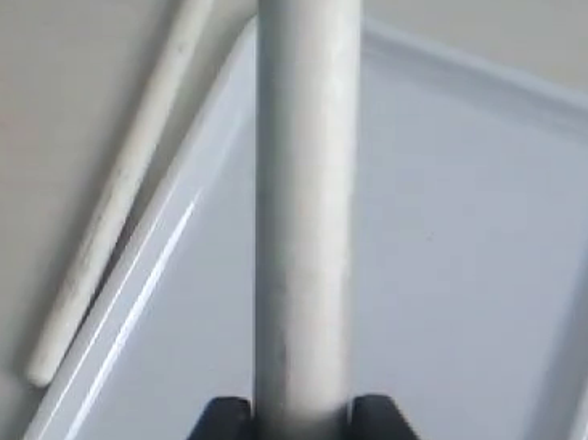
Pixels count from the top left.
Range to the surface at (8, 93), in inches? 14.5in
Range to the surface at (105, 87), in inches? 14.5in
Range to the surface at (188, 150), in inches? 13.7in
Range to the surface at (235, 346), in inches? 12.7in
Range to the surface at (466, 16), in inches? 14.9in
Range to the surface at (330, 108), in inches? 4.1in
